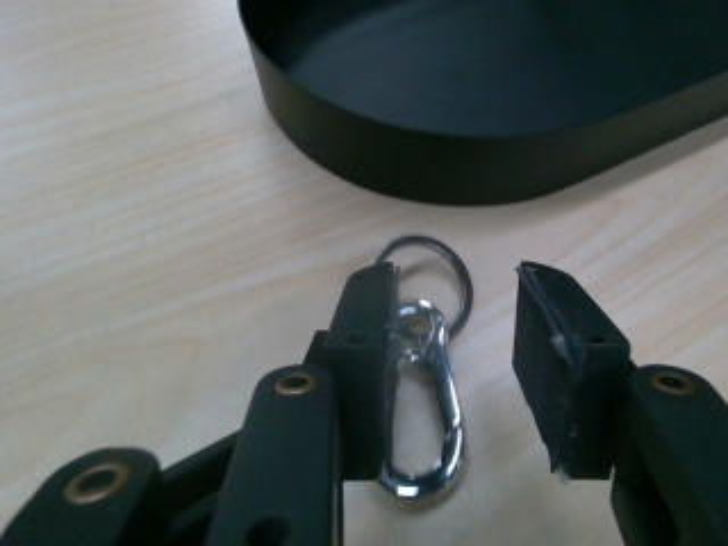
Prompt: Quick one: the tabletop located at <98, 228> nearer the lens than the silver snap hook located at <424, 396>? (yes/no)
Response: no

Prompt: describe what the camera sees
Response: An open black gripper is positioned over a shiny metal clip with a ring on a pale wood-grain surface, with a dark tray behind it.

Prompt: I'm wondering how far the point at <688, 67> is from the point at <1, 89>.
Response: 26 centimetres

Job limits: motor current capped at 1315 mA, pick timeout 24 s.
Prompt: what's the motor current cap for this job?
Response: 1315 mA

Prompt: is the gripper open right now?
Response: Yes, there's a clear gap between the two jaws.

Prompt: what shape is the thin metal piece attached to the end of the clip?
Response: It's a round ring.

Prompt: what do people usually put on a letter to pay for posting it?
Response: A postage stamp

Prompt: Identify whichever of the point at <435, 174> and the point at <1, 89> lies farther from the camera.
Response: the point at <1, 89>

